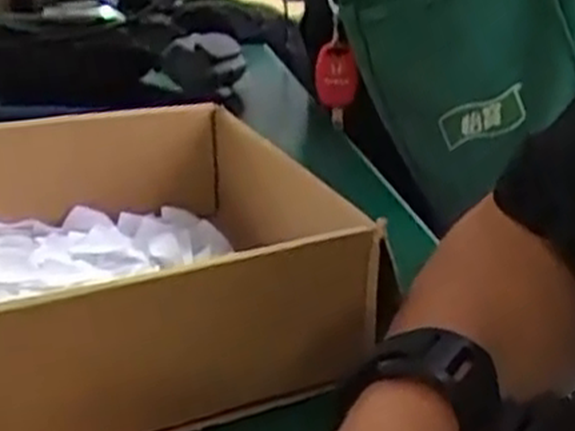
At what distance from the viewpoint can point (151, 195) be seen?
56.4 centimetres

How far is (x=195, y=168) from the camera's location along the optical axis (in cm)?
55.7

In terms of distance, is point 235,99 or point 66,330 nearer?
point 66,330

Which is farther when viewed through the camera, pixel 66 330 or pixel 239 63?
pixel 239 63

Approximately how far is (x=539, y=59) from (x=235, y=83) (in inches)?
11.91

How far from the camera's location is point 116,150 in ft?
1.688

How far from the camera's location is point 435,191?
61.8 centimetres

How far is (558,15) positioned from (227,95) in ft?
1.011

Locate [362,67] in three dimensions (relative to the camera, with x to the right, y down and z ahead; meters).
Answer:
(0.059, -0.117, 0.671)

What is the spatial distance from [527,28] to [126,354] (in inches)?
16.59

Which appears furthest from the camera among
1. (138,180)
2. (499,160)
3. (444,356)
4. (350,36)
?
(350,36)

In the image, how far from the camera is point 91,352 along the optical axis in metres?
0.313

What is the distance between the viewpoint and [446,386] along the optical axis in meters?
0.282

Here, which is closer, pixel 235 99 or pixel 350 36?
pixel 350 36

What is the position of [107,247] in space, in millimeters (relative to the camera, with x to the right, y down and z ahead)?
(-91, 16, 440)

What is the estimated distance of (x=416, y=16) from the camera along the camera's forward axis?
0.625 m

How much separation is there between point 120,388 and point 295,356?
72 mm

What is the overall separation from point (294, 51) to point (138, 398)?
742 mm

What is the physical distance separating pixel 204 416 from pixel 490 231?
145mm

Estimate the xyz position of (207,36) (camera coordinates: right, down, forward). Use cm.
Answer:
(-7.2, -16.1, 77.4)

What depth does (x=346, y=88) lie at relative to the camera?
72.7 centimetres

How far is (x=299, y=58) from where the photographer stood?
1.007 meters

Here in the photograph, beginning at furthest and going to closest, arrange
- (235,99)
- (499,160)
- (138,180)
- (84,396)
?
(235,99)
(499,160)
(138,180)
(84,396)
